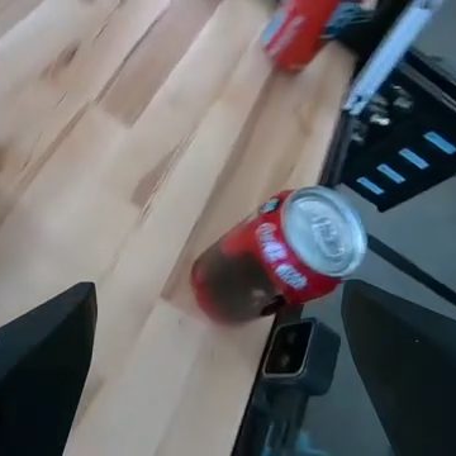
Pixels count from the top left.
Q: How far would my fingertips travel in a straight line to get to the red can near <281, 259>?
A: 0.124 m
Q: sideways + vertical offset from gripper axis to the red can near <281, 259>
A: right by 0.044 m, down by 0.036 m
